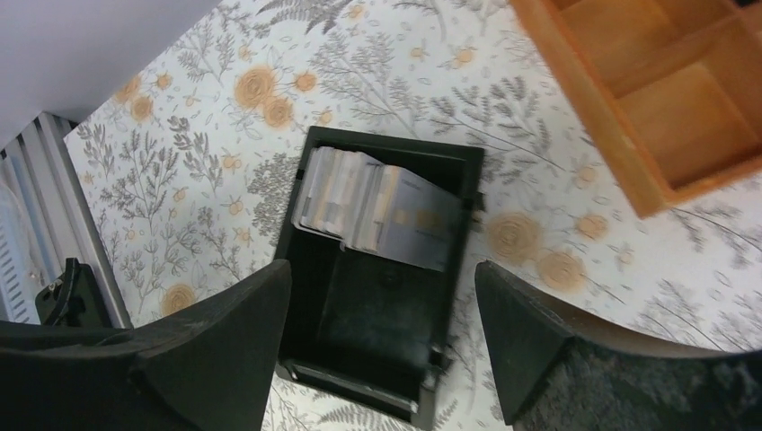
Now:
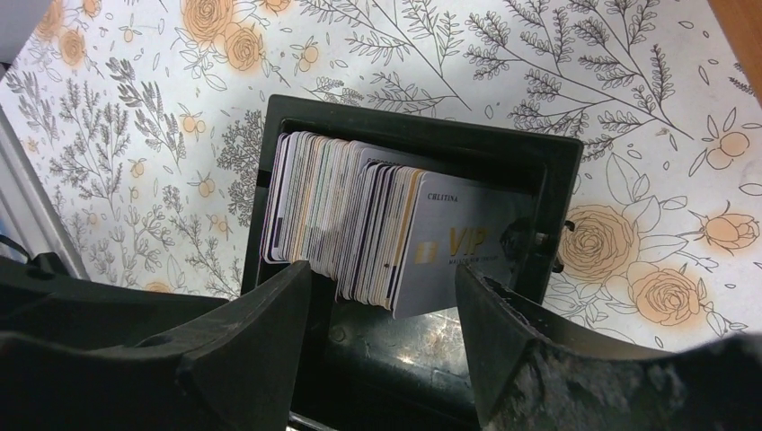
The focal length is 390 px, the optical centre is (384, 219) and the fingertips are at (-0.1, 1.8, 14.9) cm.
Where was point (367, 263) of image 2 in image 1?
[364, 222]
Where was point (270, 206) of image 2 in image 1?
[303, 190]
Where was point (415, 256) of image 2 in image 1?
[395, 217]
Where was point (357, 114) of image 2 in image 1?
[362, 136]
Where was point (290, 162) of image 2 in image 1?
[319, 164]
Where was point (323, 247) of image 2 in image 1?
[336, 214]
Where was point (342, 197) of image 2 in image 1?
[350, 183]
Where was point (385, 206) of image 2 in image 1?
[377, 187]
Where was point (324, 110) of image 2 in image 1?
[343, 134]
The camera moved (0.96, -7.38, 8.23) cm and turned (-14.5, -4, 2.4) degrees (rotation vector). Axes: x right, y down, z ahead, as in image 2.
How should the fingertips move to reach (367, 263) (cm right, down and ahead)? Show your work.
Same point in image 1: (364, 222)
Lens distortion: small
Without the rotation = (364, 222) rotated by (14.5, 4, -2.4) degrees = (389, 122)
Disparity in y = 122 − 263 = -141 px
Pixels from centre = 122 − 219 = -97 px
Depth = (focal length × move down − pixels from centre × move ahead) / disparity = (390 × (-7.38) − (-97) × 8.23) / (-141) = (-2878.2 − (-798.31)) / (-141) = -2079.89 / (-141) = 14.8 cm
Right of the camera = (x − centre x) × depth / focal length = (367 − 384) × 14.8 / 390 = -0.6 cm
Down from the camera = (y − centre y) × depth / focal length = (263 − 219) × 14.8 / 390 = 1.7 cm
Offset = (right, down, depth) − fingertips = (-0.6, 1.7, 14.8) − (-0.1, 1.8, 14.9) = (-0.5, -0.1, -0.1) cm
Is that point where the fingertips would close? yes
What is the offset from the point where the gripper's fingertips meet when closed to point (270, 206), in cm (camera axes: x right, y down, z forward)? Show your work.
Same point in image 1: (303, 190)
Lens distortion: small
Without the rotation = (303, 190) rotated by (14.5, 4, -2.4) degrees = (324, 91)
Disparity in y = 91 − 206 = -115 px
Pixels from centre = 91 − 219 = -128 px
Depth = (focal length × move down − pixels from centre × move ahead) / disparity = (390 × (-7.38) − (-128) × 8.23) / (-115) = (-2878.2 − (-1053.44)) / (-115) = -1824.76 / (-115) = 15.9 cm
Right of the camera = (x − centre x) × depth / focal length = (270 − 384) × 15.9 / 390 = -4.6 cm
Down from the camera = (y − centre y) × depth / focal length = (206 − 219) × 15.9 / 390 = -0.5 cm
Offset = (right, down, depth) − fingertips = (-4.6, -0.5, 15.9) − (-0.1, 1.8, 14.9) = (-4.5, -2.3, 1.0) cm
Is that point where the fingertips would close? no
